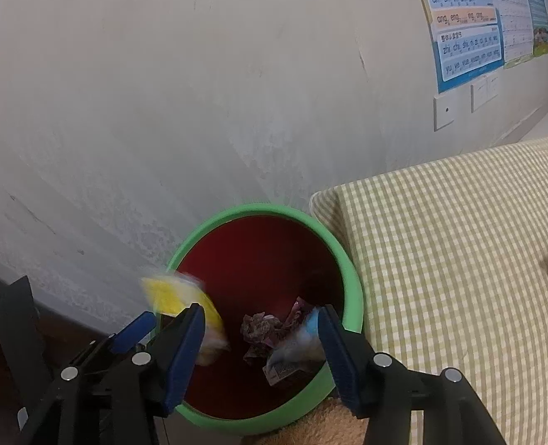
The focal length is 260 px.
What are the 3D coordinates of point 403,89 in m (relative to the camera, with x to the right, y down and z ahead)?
(0.253, -0.265, 0.403)

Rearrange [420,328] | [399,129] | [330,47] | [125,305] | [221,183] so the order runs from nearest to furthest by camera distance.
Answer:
[420,328] → [330,47] → [221,183] → [399,129] → [125,305]

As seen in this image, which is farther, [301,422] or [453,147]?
[453,147]

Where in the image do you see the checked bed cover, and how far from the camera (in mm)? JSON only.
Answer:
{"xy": [446, 258], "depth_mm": 201}

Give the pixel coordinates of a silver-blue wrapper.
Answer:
(297,350)

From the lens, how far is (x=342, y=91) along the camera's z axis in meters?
0.374

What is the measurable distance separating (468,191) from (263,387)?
1.304 feet

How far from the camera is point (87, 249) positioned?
0.384 m

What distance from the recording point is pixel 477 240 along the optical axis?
19.4cm

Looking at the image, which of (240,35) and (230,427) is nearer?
(230,427)

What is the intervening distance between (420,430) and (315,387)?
0.328 feet

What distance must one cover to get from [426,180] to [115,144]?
0.407m

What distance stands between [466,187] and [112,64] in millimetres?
450

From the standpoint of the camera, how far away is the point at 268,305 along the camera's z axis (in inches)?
17.25

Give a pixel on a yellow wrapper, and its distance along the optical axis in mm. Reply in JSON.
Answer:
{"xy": [172, 296], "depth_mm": 256}

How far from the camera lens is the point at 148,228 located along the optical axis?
1.362 feet

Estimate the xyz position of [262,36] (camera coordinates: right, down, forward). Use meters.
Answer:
(-0.011, -0.255, 0.280)

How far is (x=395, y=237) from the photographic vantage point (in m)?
0.237

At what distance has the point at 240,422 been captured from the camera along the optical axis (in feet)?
0.507

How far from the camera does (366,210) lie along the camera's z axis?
269mm
